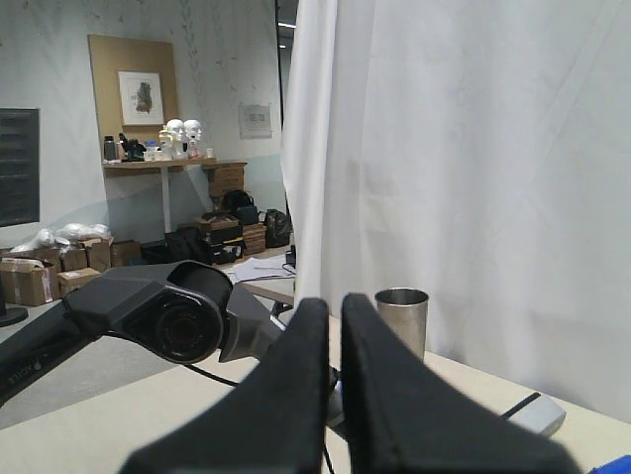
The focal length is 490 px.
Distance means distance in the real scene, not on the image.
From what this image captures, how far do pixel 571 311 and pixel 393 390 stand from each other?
0.739 metres

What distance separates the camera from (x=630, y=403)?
685 millimetres

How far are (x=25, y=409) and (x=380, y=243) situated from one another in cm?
212.0

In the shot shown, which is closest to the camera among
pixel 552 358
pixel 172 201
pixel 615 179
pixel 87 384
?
pixel 615 179

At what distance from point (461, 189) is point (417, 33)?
27.0 cm

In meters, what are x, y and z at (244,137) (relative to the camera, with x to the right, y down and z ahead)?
(-0.691, -0.966, 4.698)

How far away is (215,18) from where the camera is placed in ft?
14.402

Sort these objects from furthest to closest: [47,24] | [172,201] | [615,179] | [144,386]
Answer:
[172,201]
[47,24]
[144,386]
[615,179]

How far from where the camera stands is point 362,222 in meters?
0.991

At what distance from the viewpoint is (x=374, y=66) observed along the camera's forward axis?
88.8 centimetres

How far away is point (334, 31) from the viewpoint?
3.046 feet

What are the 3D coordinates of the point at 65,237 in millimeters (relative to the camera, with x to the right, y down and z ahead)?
(-1934, 2, 3814)

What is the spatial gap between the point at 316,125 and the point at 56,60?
3.474m

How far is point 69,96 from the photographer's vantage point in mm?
3746

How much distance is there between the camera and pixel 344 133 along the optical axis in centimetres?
97.9

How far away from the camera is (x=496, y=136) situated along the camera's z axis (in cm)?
73.5

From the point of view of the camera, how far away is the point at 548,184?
693 millimetres

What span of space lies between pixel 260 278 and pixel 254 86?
11.297 ft

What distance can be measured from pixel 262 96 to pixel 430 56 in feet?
13.750

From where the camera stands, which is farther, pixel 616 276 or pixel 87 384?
pixel 87 384

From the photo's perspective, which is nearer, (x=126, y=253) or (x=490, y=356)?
(x=490, y=356)

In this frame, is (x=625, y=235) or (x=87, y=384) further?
(x=87, y=384)

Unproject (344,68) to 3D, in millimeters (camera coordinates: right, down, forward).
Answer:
(56, -329, 947)
